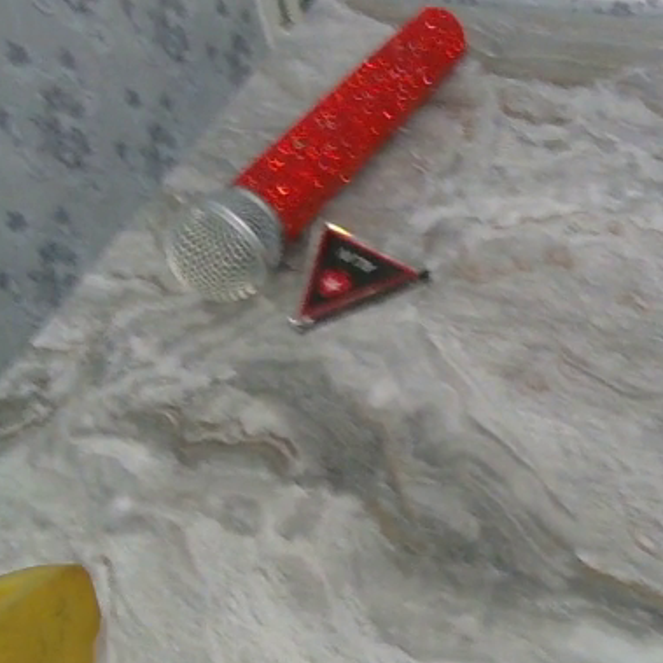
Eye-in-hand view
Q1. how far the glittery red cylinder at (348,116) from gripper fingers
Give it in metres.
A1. 0.311 m

